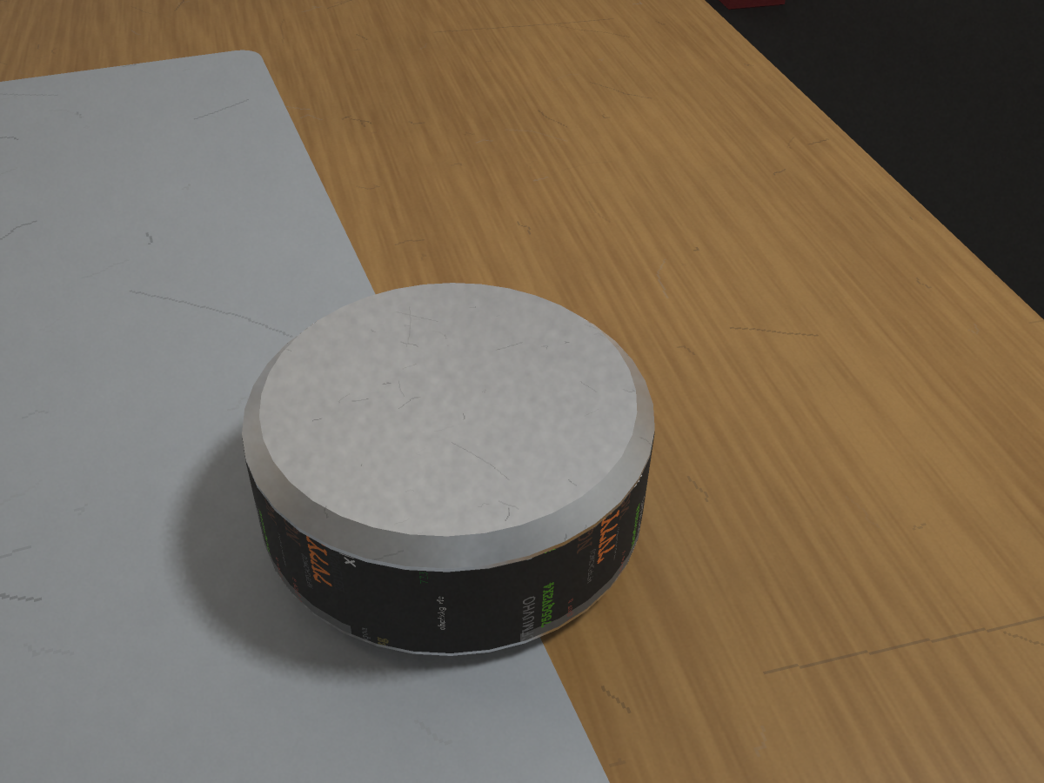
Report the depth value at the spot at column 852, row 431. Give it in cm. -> 25
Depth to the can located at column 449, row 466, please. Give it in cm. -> 19
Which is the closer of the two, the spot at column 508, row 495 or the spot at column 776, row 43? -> spot at column 508, row 495
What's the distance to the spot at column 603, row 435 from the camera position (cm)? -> 20
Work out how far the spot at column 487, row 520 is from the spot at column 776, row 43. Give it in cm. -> 259
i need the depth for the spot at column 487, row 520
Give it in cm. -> 18
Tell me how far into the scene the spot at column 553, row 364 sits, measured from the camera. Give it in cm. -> 22
